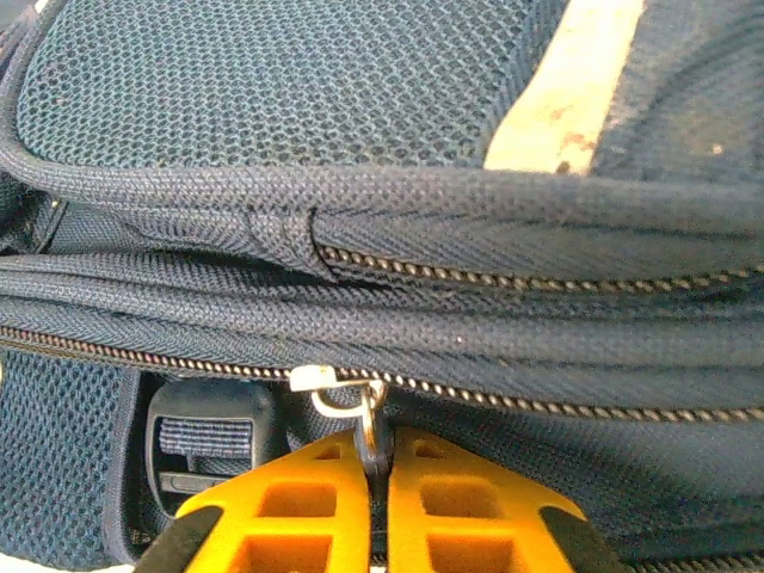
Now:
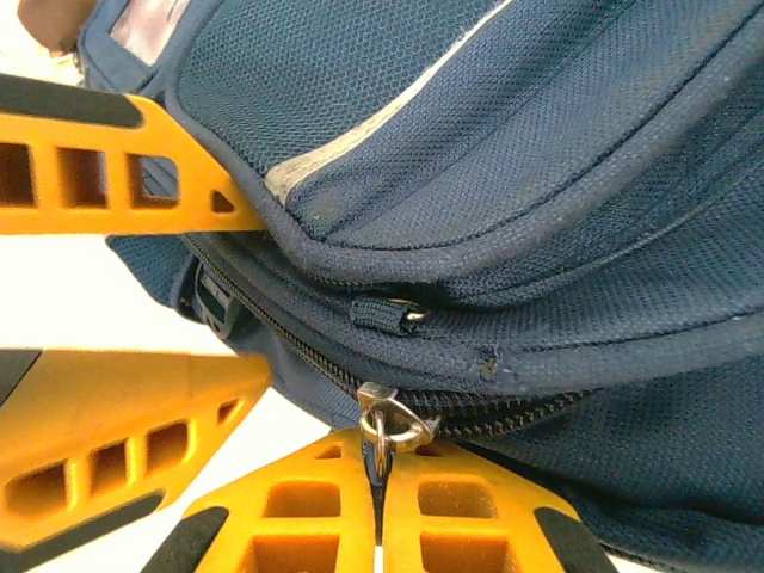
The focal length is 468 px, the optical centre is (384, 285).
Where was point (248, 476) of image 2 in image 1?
on the gripper
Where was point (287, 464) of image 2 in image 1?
on the gripper
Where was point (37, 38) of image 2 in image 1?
out of view
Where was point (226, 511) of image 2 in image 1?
on the gripper
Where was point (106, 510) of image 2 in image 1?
out of view
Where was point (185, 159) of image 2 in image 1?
moved
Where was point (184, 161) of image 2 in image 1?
moved
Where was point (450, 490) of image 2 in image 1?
moved
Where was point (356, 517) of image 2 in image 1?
on the gripper
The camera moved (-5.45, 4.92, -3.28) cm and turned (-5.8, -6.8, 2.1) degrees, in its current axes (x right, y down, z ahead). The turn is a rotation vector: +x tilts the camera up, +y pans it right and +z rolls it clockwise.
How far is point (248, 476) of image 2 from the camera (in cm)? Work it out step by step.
Match in image 1: it moves with the camera, so can't triangulate
Depth by eye ≈ 7.2 cm
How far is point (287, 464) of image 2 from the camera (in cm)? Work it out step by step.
Match in image 1: it moves with the camera, so can't triangulate
Depth by eye ≈ 7.6 cm
